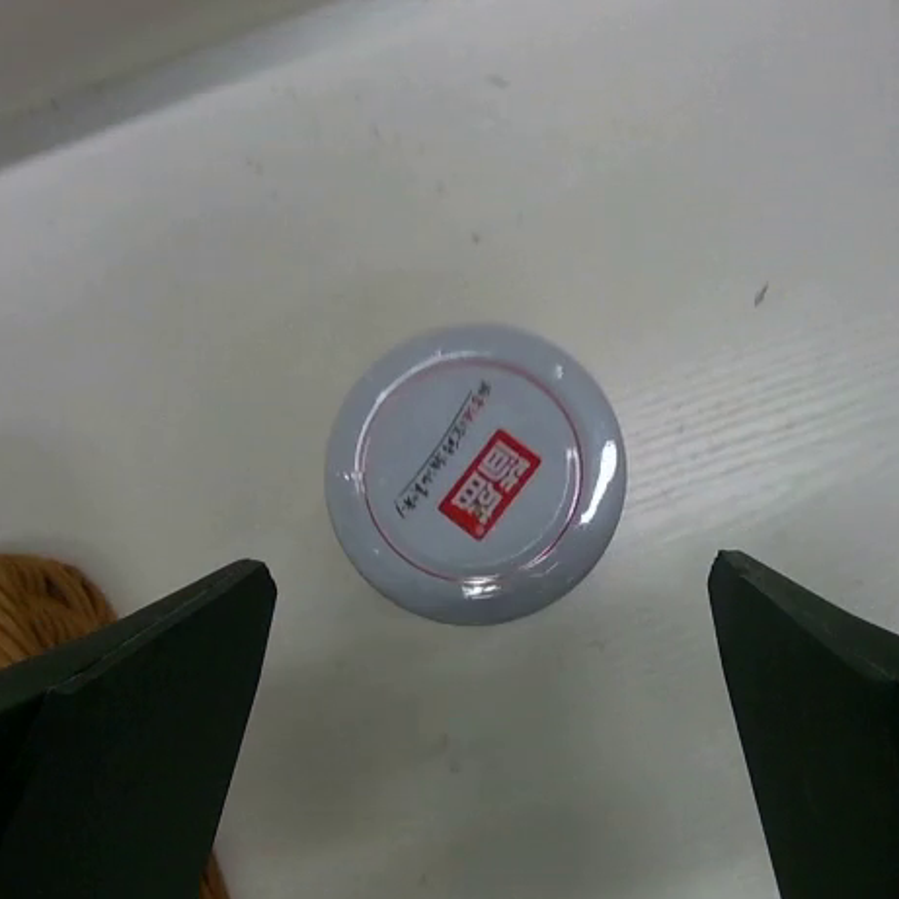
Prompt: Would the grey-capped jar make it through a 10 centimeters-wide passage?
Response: yes

